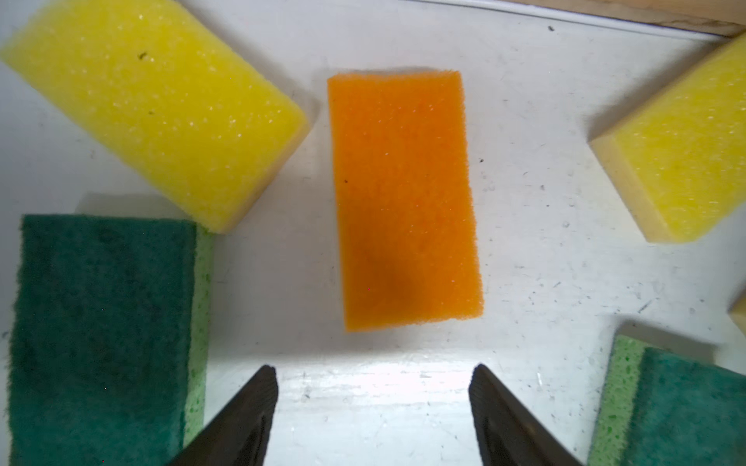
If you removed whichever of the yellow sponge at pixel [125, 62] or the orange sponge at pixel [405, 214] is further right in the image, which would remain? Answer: the yellow sponge
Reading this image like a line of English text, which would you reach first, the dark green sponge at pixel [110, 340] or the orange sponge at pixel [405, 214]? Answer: the dark green sponge
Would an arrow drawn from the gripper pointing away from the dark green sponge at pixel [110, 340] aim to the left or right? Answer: right
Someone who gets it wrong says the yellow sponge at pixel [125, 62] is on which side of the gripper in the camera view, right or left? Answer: right
